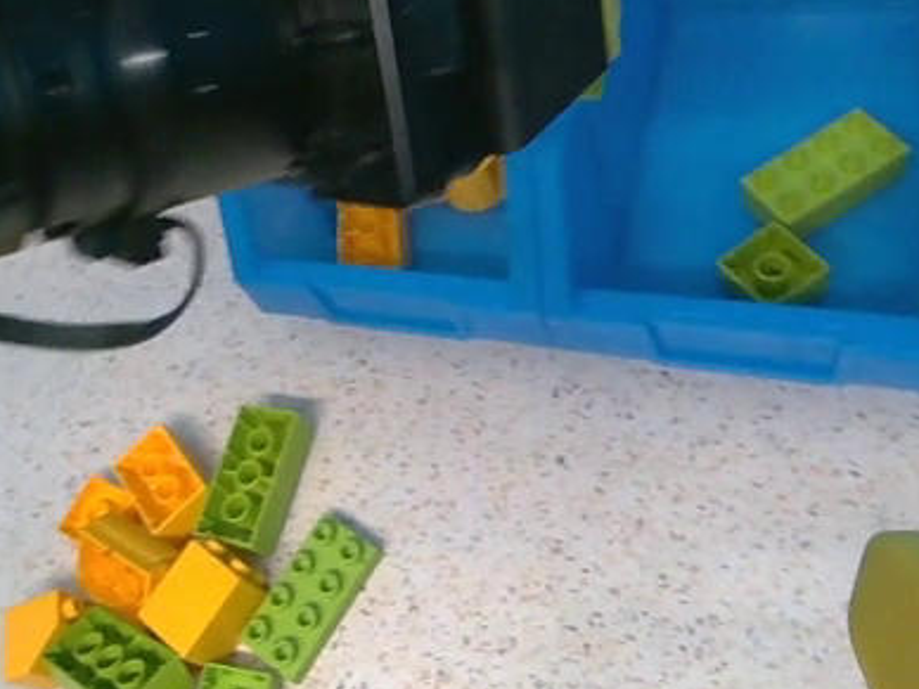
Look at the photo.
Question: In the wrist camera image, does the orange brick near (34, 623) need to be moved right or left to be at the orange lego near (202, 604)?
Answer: right

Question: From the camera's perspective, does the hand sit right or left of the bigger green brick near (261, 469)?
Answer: right

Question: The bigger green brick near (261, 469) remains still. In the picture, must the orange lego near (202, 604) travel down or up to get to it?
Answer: up

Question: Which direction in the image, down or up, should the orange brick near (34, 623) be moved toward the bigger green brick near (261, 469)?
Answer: up

